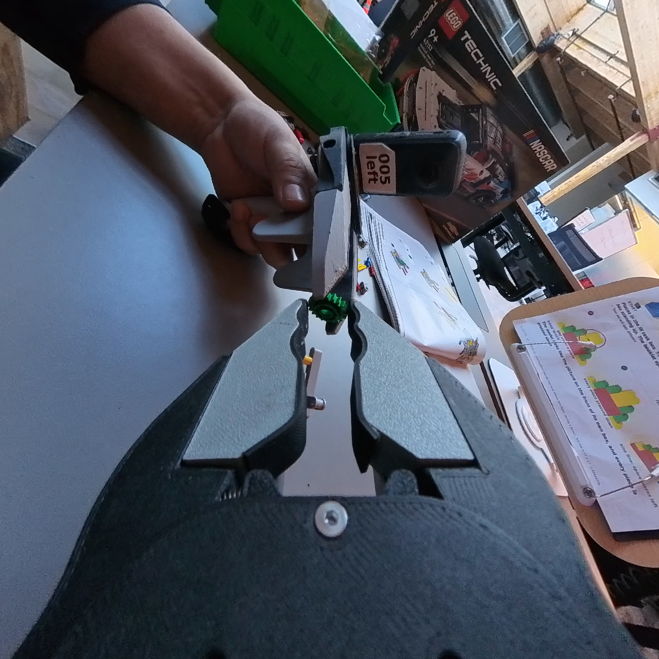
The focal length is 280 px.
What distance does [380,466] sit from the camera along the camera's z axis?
0.072 m

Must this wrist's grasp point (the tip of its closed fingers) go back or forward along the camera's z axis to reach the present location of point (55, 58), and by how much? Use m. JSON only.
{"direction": "forward", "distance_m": 0.060}

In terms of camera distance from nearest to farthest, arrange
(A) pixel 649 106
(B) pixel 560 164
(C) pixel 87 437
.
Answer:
(C) pixel 87 437
(B) pixel 560 164
(A) pixel 649 106

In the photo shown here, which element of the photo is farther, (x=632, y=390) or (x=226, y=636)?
(x=632, y=390)

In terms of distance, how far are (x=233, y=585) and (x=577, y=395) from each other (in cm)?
49.6

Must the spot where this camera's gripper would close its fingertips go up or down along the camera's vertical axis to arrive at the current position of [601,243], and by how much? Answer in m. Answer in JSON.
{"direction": "up", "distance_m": 1.092}

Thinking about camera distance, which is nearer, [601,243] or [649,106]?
[601,243]

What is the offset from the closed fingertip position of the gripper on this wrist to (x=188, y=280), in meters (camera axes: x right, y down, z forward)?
(-0.103, -0.022, 0.050)

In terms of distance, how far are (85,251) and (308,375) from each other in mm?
162

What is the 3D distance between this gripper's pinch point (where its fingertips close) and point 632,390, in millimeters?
462

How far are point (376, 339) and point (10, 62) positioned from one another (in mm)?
1251

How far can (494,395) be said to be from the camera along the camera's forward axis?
0.474 m

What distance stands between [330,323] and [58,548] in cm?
15.0

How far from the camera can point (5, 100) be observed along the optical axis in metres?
0.736

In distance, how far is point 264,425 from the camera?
2.80 inches

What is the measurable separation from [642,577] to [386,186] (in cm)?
175.7

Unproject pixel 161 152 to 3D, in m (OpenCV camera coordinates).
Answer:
(-0.145, -0.153, 0.239)

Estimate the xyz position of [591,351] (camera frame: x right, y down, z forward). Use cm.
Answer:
(37.8, 3.1, 39.8)

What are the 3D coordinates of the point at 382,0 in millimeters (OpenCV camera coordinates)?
(369, -2305, 1937)

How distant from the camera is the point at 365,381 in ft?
0.279

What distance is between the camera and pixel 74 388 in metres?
0.138

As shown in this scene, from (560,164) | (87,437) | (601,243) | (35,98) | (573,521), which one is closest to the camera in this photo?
(87,437)

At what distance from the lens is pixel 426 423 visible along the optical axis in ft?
0.238

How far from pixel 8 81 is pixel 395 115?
1.029 metres

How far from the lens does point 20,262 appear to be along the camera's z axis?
146 mm

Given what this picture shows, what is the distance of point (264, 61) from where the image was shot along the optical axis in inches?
15.69

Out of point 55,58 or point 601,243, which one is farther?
point 601,243
